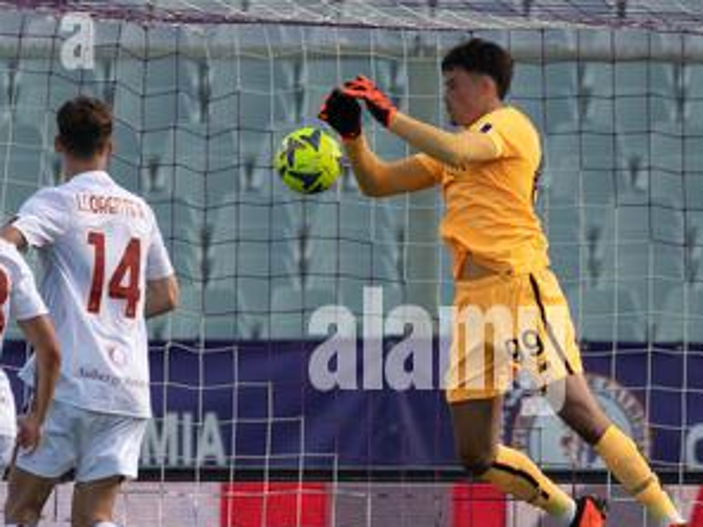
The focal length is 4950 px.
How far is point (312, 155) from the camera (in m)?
18.375
